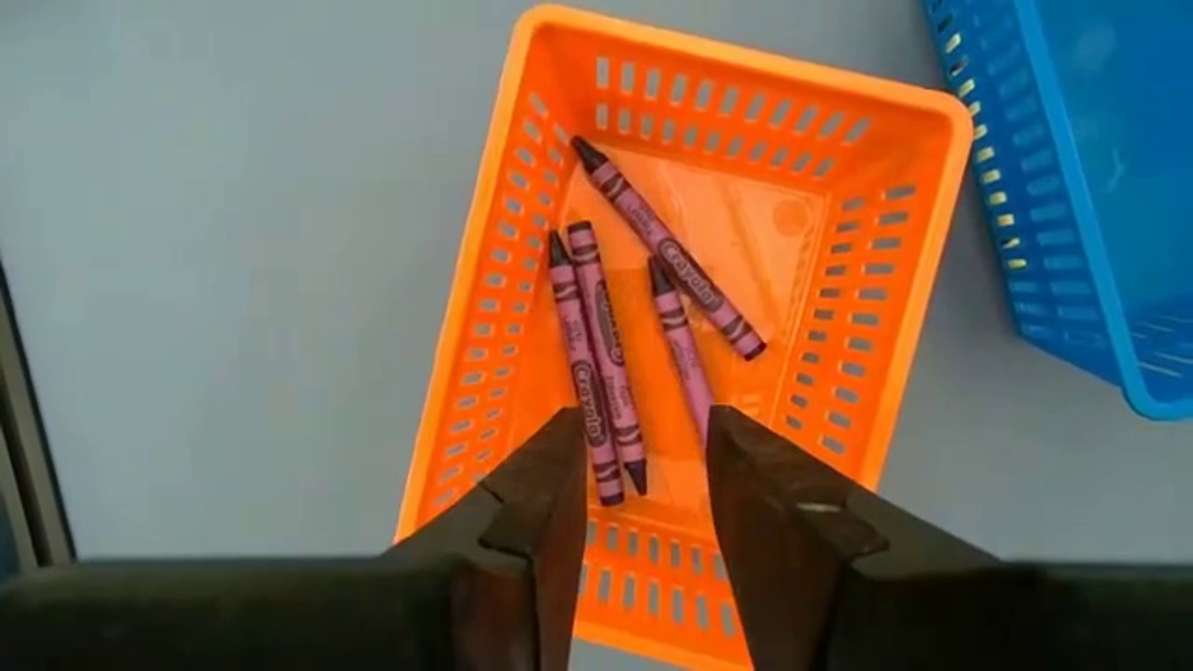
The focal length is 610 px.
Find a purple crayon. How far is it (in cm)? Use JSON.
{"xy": [606, 178], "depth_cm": 19.5}
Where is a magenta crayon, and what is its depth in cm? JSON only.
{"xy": [565, 287], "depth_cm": 19.8}
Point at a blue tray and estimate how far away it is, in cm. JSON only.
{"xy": [1046, 105], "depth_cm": 14.2}
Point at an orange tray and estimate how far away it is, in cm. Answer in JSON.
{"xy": [793, 159], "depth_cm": 18.3}
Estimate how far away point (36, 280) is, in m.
0.221
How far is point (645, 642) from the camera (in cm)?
16.0
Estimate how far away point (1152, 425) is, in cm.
19.8
